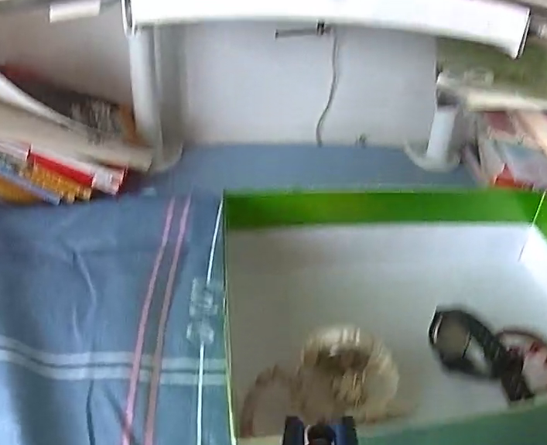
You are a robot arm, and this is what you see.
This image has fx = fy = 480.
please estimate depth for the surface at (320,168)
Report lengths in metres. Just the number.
0.56
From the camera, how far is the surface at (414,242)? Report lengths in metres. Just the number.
0.39
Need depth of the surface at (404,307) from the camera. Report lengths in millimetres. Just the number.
351
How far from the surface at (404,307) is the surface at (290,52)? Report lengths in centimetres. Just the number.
35
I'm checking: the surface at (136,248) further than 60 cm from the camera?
no
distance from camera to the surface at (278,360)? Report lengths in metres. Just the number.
0.31
